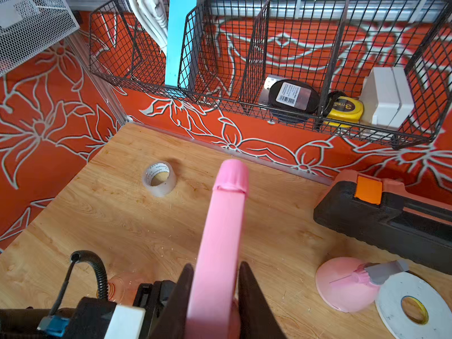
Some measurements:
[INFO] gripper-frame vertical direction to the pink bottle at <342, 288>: Down
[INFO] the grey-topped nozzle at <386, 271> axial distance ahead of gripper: 104 mm
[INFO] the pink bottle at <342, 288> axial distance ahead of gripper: 125 mm
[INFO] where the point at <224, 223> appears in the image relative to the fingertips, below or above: Above
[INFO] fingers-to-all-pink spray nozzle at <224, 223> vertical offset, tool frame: Up 36 mm
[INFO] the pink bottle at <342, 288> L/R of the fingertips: Right
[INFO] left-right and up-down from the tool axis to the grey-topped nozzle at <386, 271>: Right 221 mm, down 140 mm
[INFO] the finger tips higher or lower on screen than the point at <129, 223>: Lower
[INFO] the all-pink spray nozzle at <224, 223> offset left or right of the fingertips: Right 2 mm
